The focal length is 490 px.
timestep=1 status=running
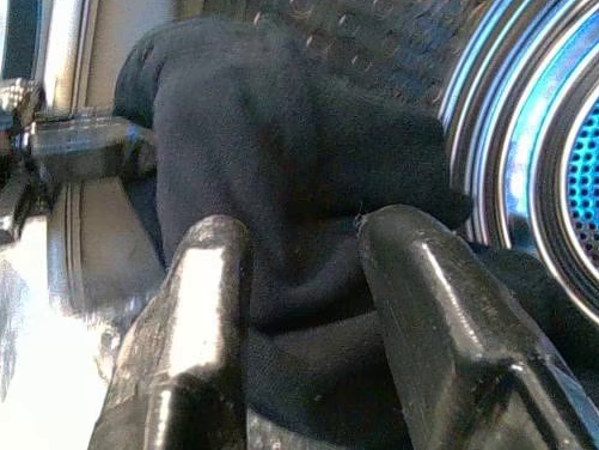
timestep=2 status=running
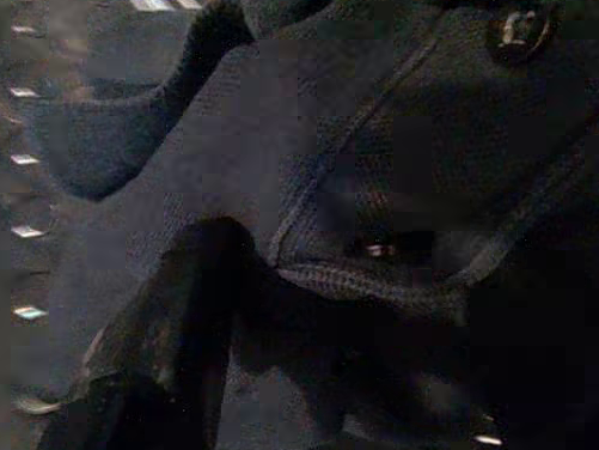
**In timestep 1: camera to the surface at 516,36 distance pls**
The depth is 57.6 centimetres.

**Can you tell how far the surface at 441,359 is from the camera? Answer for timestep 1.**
Maybe 6.4 centimetres.

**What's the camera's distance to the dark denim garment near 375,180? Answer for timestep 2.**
Approximately 7.3 centimetres.

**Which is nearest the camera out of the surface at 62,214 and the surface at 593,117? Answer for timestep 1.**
Closer: the surface at 62,214

